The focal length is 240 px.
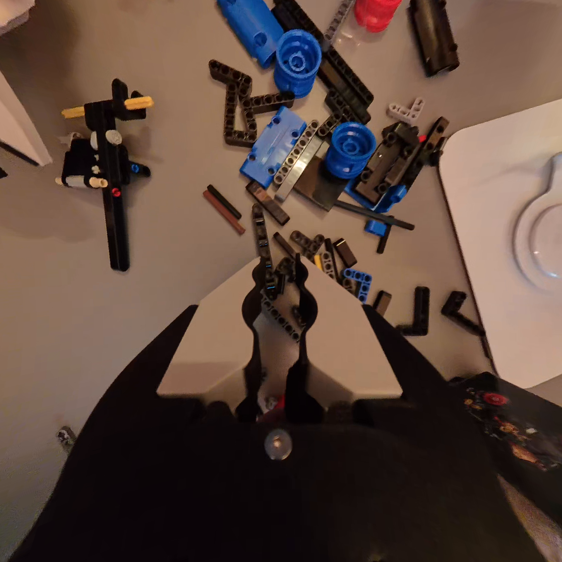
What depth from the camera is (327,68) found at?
0.173m

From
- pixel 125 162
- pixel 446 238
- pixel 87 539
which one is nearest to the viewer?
pixel 87 539

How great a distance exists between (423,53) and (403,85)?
0.081 feet

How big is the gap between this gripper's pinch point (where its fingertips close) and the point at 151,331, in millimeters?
109

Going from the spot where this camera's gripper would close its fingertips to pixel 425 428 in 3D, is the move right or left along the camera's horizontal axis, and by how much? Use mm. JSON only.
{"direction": "right", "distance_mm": 34}

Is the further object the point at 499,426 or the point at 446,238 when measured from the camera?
the point at 446,238

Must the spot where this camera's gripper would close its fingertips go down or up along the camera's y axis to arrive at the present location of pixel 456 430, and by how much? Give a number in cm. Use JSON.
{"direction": "down", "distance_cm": 5.0}

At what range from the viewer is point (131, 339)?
0.557 ft

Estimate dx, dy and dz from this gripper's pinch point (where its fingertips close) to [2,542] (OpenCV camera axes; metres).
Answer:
(-0.193, 0.196, 0.011)

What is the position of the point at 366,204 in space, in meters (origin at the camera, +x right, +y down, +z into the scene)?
(0.066, -0.060, 0.184)

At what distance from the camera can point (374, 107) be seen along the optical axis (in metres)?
0.185

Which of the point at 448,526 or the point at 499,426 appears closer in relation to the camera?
the point at 448,526

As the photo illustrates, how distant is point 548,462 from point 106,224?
287mm

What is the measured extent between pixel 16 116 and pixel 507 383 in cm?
32.5

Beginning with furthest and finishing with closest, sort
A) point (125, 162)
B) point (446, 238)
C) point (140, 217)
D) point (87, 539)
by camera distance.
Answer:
point (446, 238)
point (140, 217)
point (125, 162)
point (87, 539)

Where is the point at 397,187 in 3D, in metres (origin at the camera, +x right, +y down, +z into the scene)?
(0.084, -0.067, 0.170)

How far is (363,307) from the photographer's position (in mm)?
93

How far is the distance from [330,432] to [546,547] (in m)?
0.153

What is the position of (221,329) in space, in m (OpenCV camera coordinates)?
(-0.021, 0.017, 0.083)

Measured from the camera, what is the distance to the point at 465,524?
0.040 metres

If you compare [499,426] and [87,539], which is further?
[499,426]

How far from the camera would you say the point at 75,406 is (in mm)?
166

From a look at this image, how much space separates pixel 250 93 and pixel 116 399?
0.202 meters

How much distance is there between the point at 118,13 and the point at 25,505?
0.345 metres

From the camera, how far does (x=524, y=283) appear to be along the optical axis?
0.662 feet

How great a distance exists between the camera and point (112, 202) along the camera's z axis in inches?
5.93

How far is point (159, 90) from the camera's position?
166 millimetres
